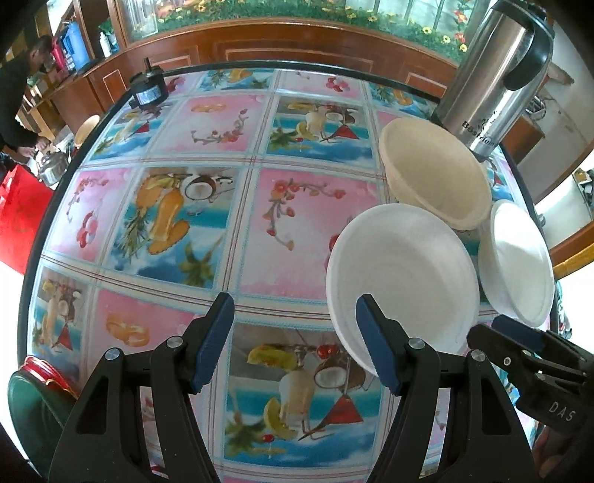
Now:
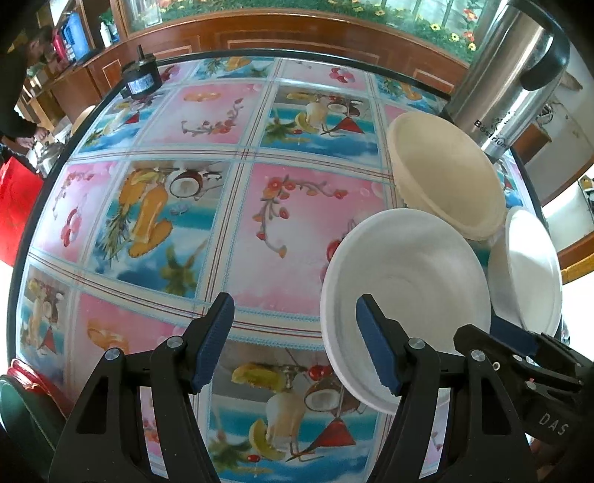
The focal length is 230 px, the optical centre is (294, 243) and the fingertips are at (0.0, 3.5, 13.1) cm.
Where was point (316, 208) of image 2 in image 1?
[318, 207]
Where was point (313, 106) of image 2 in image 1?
[312, 115]
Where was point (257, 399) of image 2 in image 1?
[271, 378]
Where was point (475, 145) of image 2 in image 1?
[462, 146]
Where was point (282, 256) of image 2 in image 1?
[290, 249]
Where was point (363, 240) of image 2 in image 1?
[359, 233]
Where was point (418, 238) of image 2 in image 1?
[409, 230]
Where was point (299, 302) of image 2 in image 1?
[307, 289]
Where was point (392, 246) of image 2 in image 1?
[386, 238]
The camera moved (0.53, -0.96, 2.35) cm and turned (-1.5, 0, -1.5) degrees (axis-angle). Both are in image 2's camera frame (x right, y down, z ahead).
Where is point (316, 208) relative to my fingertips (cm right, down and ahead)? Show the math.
In image 1: (318, 207)
Lens distortion: small
With the camera's turn undone = (318, 207) rotated by (1.5, 0, 1.5) degrees = (319, 201)
Parallax in y = 201 - 208 = -7 px, too small to triangulate
Estimated depth ≈ 18.4 cm
Right of the camera = (x - centre x) * depth / focal length = (316 - 294) * 18.4 / 230 = 1.8 cm
Down from the camera = (y - centre y) * depth / focal length = (208 - 243) * 18.4 / 230 = -2.8 cm
From the fingertips = (right, down, depth) - fingertips = (1.8, -2.8, 18.4) - (0.0, 3.5, 13.1) = (1.8, -6.3, 5.3) cm
Is that point where the fingertips would close? no
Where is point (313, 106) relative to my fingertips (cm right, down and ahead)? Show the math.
In image 1: (312, 115)
Lens distortion: too large to triangulate
Estimated depth ≈ 23.8 cm
Right of the camera ≈ 2.3 cm
Down from the camera ≈ -16.3 cm
From the fingertips = (right, down, depth) - fingertips = (2.3, -16.3, 23.8) - (0.0, 3.5, 13.1) = (2.3, -19.8, 10.7) cm
Is that point where the fingertips would close? no
